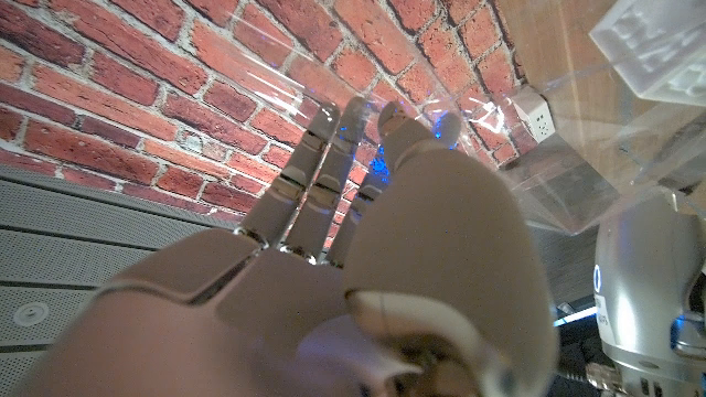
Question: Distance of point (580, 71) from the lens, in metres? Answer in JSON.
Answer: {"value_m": 0.356}

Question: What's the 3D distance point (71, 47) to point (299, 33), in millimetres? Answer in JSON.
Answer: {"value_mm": 338}

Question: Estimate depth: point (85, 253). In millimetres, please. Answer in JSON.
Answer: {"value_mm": 1036}

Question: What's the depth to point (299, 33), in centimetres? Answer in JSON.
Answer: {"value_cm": 41.6}

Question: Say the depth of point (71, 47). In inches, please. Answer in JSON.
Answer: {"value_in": 14.5}

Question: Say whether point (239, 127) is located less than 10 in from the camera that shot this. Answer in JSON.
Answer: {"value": false}

